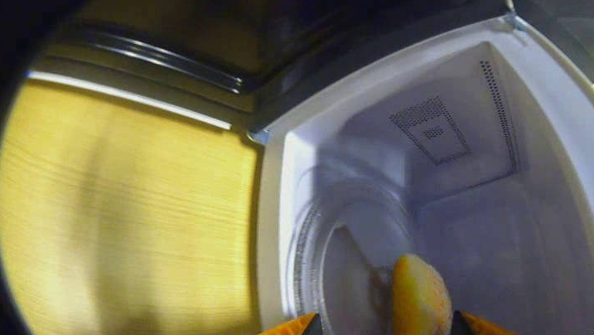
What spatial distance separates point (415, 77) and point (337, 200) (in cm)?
12.2

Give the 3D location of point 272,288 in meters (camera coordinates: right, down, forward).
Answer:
(-0.020, 0.084, 0.151)

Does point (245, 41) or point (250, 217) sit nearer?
point (245, 41)

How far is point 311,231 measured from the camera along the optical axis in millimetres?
181

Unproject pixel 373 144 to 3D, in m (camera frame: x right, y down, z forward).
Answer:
(0.068, -0.024, 0.234)

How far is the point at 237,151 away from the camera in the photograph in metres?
0.225

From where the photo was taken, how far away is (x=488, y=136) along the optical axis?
205 mm

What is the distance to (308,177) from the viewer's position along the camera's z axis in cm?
20.3

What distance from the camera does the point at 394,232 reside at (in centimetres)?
24.3

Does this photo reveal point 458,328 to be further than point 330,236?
No

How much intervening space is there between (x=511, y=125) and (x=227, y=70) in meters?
0.244

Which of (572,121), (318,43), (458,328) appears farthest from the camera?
(318,43)

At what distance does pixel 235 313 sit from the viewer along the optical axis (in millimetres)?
158

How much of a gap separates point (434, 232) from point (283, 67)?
0.296m

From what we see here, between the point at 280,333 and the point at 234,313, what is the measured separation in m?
0.059

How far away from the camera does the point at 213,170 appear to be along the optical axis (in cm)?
20.1

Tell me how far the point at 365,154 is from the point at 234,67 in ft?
0.483

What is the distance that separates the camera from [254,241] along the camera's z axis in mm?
197

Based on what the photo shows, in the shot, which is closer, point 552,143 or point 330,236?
point 552,143

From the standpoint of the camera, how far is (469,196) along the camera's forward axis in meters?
0.282

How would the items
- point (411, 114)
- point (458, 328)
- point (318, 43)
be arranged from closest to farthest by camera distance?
1. point (458, 328)
2. point (318, 43)
3. point (411, 114)

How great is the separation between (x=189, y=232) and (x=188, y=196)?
28 mm

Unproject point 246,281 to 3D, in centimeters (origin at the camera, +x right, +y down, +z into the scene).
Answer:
(-4.3, 9.1, 17.8)
